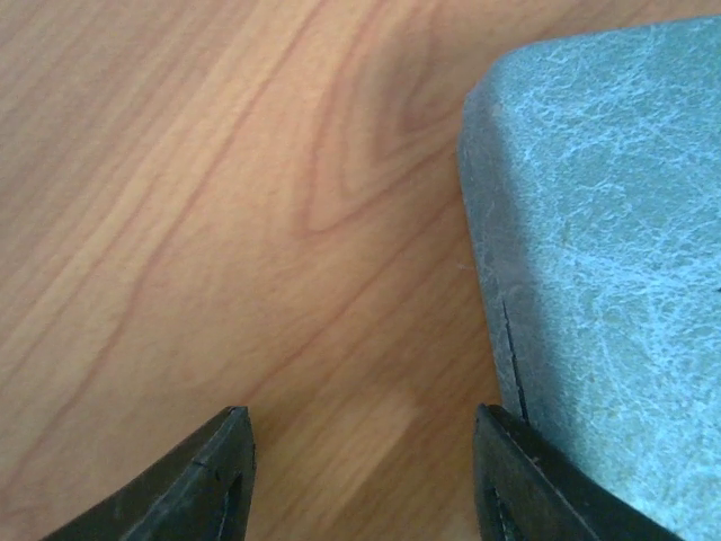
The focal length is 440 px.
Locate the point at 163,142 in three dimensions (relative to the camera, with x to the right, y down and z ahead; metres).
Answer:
(-0.046, -0.031, 0.104)

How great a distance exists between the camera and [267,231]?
0.103m

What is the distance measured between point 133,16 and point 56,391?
9.0 cm

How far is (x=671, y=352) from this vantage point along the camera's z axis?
6.8 cm

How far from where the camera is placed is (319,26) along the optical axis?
10.9 cm

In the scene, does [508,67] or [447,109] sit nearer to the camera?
[508,67]

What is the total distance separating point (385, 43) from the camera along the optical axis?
11.0 cm

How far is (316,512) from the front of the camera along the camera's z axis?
97 mm

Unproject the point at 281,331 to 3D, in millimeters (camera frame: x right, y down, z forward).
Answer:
(-17, 14, 101)

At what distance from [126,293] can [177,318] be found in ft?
0.042

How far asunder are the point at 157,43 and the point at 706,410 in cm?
13.4

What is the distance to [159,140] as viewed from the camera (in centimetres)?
10.4

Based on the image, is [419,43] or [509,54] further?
[419,43]

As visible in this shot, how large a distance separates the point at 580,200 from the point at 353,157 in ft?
0.176

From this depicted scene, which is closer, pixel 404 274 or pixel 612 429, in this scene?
pixel 612 429

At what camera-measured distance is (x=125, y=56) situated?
0.106 m

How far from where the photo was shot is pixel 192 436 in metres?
0.076
